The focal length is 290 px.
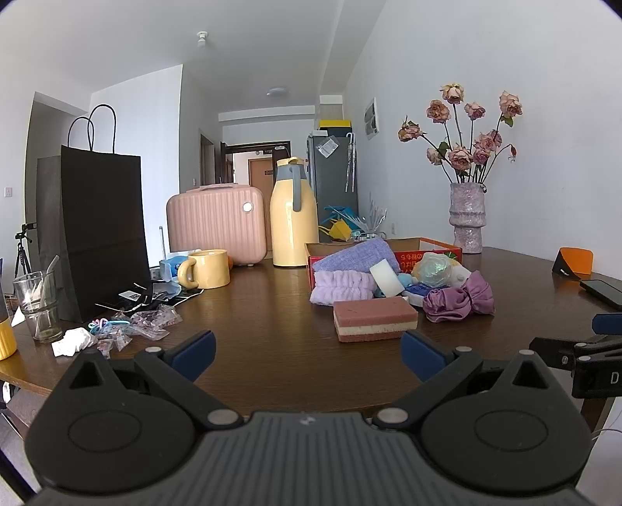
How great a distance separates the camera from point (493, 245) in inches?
40.44

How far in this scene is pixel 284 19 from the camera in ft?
6.607

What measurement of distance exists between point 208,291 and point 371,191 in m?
2.552

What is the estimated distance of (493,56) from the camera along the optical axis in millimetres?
756

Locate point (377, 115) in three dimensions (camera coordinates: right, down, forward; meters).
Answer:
(0.620, -1.308, 2.373)

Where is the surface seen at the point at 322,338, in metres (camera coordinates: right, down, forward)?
(0.016, 0.101, 0.364)

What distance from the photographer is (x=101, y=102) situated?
2525mm

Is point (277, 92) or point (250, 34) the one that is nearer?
point (250, 34)

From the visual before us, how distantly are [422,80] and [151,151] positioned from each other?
2743 millimetres

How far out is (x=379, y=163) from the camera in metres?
2.504

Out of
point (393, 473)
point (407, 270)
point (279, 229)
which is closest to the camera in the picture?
point (393, 473)

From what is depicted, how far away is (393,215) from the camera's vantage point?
7.524ft

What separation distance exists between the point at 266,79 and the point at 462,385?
13.558 feet

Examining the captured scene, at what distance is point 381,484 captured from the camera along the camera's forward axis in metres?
0.037

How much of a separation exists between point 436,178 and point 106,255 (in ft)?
5.210

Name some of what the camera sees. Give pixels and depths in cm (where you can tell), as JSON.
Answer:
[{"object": "table", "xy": [264, 323], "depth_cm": 42.6}, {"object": "pink sponge", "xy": [375, 320], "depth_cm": 34.0}, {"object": "red box", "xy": [439, 249]}]

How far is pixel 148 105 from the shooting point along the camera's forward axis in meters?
2.608

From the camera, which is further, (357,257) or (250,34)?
(250,34)
